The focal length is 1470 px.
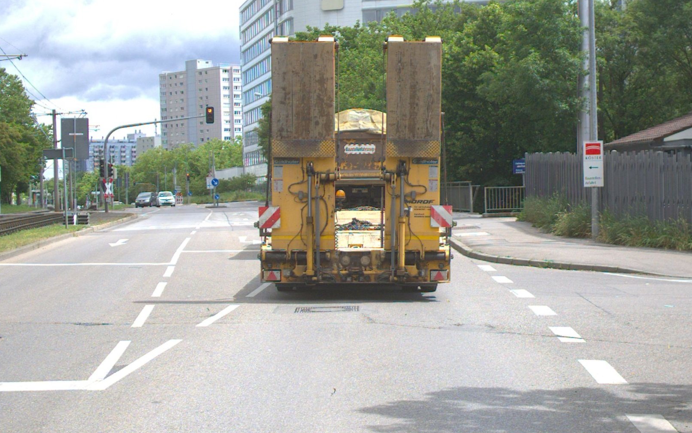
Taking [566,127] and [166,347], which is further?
[566,127]

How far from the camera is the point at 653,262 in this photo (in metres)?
27.1

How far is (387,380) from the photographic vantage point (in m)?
11.6

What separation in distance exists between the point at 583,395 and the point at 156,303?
917cm

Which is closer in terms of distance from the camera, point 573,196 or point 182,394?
point 182,394

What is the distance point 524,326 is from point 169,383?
233 inches

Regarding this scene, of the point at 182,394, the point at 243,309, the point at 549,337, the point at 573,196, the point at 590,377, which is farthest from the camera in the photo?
the point at 573,196

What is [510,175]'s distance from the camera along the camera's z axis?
60.5m

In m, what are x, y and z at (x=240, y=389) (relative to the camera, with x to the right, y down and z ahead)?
(-0.78, 1.27, 10.90)

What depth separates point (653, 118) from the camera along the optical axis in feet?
181

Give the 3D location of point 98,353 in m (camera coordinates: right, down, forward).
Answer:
(-2.21, 1.22, 13.13)

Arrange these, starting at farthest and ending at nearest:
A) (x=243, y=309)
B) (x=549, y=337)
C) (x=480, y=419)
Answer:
(x=243, y=309) → (x=549, y=337) → (x=480, y=419)

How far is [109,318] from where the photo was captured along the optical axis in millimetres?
16676

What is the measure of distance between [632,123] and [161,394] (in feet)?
150

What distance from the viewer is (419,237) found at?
18.9 m

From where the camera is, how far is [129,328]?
51.4 feet

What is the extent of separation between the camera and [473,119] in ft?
198

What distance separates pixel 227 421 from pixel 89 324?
6.93m

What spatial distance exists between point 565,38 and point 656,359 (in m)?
39.5

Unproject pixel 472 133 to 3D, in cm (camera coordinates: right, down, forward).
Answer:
(513, -333, 5929)

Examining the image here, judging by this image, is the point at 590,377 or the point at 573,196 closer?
the point at 590,377

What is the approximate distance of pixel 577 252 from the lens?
2910 cm

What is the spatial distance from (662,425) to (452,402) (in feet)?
5.10
